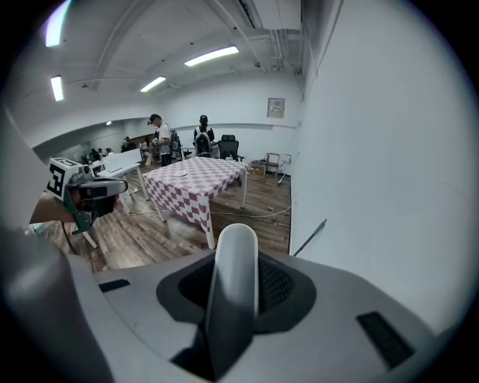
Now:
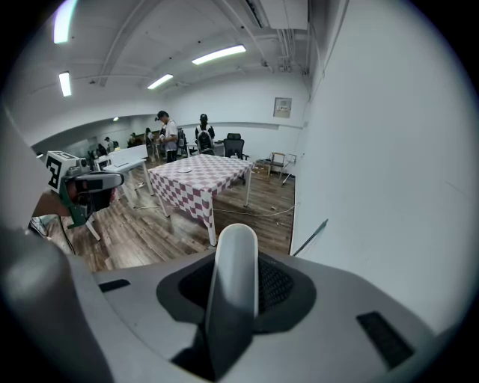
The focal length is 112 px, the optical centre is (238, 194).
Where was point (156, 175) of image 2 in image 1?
[151, 180]
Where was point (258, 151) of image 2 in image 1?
[253, 152]
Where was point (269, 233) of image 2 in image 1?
[267, 233]
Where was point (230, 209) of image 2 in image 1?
[227, 211]
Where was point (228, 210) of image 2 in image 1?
[225, 212]
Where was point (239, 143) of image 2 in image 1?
[234, 145]
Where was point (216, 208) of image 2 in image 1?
[213, 211]
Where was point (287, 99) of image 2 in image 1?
[281, 99]
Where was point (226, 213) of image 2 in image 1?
[223, 215]
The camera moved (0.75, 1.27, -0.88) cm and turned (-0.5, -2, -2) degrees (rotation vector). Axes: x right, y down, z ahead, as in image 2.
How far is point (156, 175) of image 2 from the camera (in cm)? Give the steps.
In image 1: (151, 180)
Lens distortion: too large to triangulate
Depth ≈ 107.1 cm
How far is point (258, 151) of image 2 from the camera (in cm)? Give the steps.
In image 1: (253, 152)
Lens distortion: small
Without the rotation = (253, 152) rotated by (0.5, 2, 2) degrees = (259, 151)
Disparity in x = 259 - 258 = 1 px, too small to triangulate
Depth ≈ 338.4 cm
